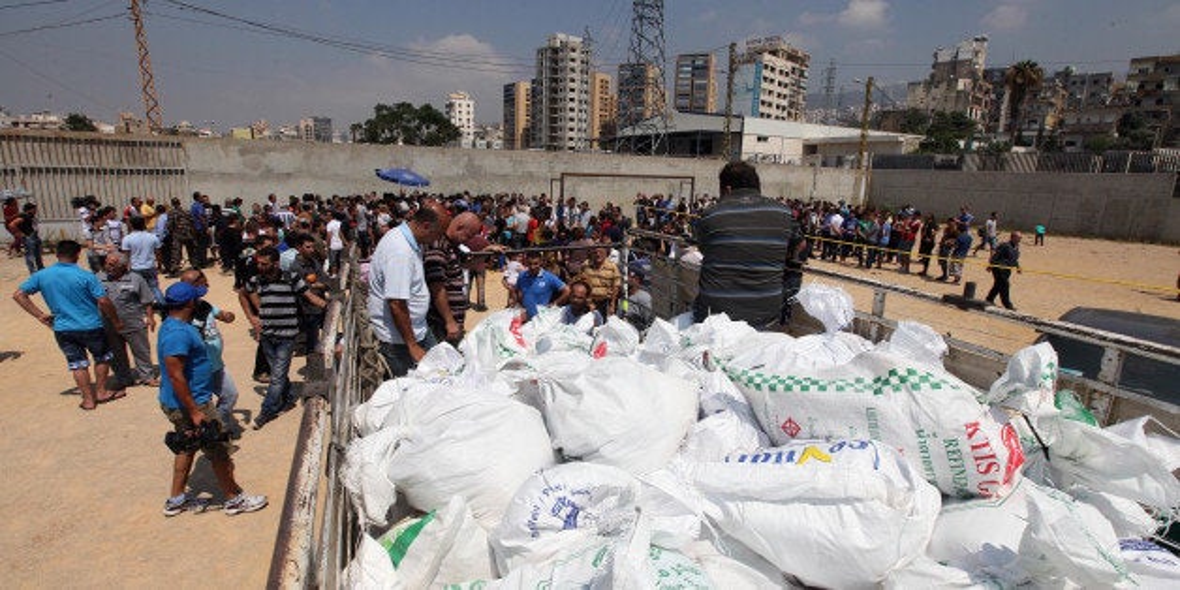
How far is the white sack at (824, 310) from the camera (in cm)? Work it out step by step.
Edges: (804, 285), (849, 327)
Actual span ≈ 33.4 cm
Span in pixels = sqrt((849 - 804)^2 + (327 - 285)^2) = 62 px
Focal length ≈ 580 px
Depth = focal length * actual span / span in pixels = 580 * 33.4 / 62 = 312.5 cm
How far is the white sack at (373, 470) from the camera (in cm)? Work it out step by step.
Edges: (391, 426), (378, 527)
Actual span ≈ 30.8 cm
Span in pixels = sqrt((391 - 378)^2 + (527 - 426)^2) = 102 px
Depth = focal length * actual span / span in pixels = 580 * 30.8 / 102 = 175.1 cm
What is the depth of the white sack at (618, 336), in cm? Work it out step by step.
Edges: (590, 335), (640, 335)
Actual span ≈ 26.6 cm
Span in pixels = 640 - 590 = 50 px
Depth = focal length * actual span / span in pixels = 580 * 26.6 / 50 = 308.6 cm
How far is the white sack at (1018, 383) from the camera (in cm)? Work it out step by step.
Edges: (1036, 343), (1036, 416)
Actual span ≈ 23.8 cm
Span in pixels = 416 - 343 = 73 px
Depth = focal length * actual span / span in pixels = 580 * 23.8 / 73 = 189.1 cm
